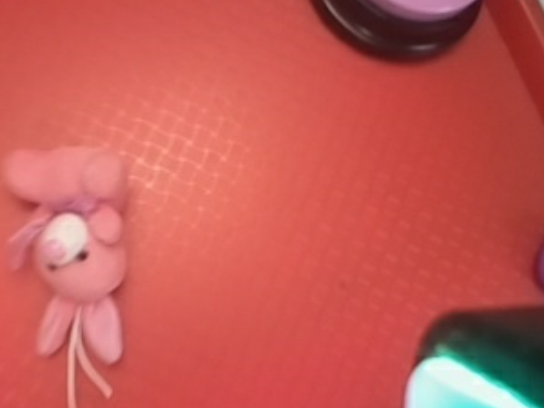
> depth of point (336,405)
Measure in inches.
Estimated at 10.1 in.
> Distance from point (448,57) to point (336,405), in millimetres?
Estimated: 173 mm.
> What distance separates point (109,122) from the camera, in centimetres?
Point (109,122) sits about 25.7 cm away.
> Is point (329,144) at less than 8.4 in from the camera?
no
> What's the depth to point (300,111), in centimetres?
About 27.8 cm.
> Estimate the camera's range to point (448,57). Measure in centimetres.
Its depth is about 30.0 cm.
